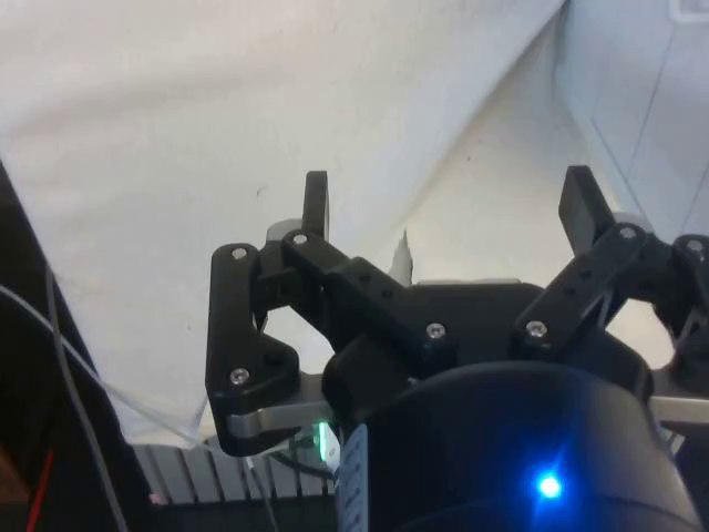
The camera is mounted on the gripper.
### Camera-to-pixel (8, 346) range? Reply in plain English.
The depth is 127.2 cm.

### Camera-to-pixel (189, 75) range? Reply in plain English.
The depth is 56.6 cm.

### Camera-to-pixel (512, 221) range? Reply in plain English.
The depth is 68.7 cm.

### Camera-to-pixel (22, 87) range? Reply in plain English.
The depth is 56.8 cm.

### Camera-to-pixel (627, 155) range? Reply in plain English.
The depth is 43.7 cm.

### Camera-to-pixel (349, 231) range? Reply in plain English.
The depth is 67.9 cm.

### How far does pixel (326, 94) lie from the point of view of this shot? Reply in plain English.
I'd estimate 58.2 cm.

